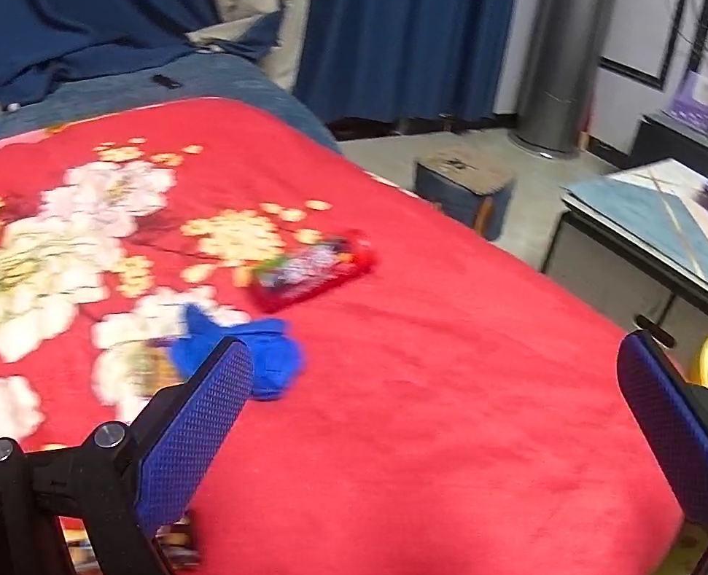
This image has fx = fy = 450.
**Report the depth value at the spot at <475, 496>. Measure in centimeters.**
It's about 20.0 cm away.

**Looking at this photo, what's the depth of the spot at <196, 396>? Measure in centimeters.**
Roughly 9.1 cm.

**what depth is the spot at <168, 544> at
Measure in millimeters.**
160 mm, roughly.

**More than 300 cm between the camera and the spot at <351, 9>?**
No

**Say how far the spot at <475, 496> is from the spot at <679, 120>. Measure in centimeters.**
Best guess: 222.4 cm.

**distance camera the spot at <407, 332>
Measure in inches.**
I'd estimate 11.6 in.

